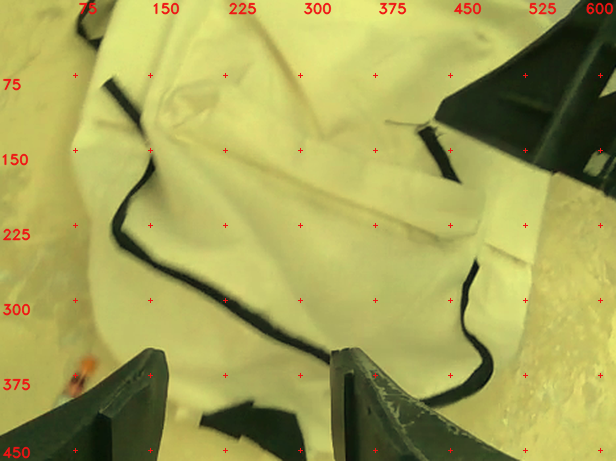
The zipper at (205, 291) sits 374 mm from the camera.
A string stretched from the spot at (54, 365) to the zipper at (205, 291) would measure 115 mm.
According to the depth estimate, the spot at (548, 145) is 244 mm from the camera.
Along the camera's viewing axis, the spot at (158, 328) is 393 mm out.
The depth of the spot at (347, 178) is 395 mm.
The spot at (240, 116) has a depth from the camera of 405 mm.
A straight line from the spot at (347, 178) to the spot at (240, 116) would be 88 mm long.
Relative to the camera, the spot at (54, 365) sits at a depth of 372 mm.
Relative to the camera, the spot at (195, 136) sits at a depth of 400 mm.
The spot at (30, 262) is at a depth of 396 mm.
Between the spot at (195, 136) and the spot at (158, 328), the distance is 138 mm.
